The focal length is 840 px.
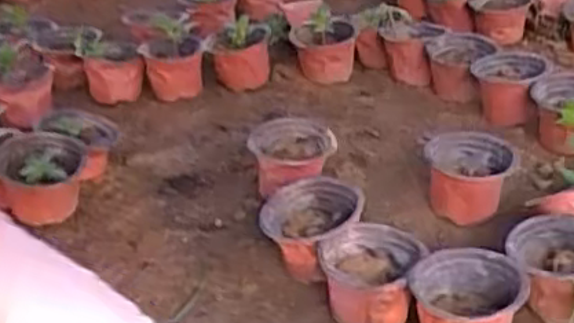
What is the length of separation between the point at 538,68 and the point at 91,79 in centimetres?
61.9

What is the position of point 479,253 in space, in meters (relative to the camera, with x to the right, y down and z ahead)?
(0.178, 0.085, 0.763)

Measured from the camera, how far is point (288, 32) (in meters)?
1.301

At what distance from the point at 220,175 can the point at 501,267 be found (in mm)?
406

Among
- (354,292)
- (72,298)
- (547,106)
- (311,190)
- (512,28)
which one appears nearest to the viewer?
(72,298)

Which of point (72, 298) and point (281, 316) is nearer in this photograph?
point (72, 298)

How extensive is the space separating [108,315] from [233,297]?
45.8cm

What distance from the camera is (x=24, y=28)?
1351mm

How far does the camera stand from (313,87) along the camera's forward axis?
125.1cm

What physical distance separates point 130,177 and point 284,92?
299 mm

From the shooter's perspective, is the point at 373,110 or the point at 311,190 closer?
the point at 311,190

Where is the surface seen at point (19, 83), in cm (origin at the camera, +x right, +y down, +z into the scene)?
(-37.0, -10.9, 118.1)

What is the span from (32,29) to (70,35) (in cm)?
9.5

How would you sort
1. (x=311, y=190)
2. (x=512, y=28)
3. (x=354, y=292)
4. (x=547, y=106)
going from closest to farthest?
(x=354, y=292) < (x=311, y=190) < (x=547, y=106) < (x=512, y=28)

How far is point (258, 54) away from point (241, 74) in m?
0.038

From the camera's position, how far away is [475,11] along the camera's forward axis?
1311 mm

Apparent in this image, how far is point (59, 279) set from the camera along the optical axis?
37.4 centimetres

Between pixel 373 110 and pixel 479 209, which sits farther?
pixel 373 110

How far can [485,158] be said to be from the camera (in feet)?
3.085

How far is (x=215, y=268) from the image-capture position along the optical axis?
0.865 m

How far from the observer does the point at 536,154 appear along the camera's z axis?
3.406ft

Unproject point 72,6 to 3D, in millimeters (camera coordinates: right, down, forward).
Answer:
(-437, -317, 1730)

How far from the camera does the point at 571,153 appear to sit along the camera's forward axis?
3.257 feet
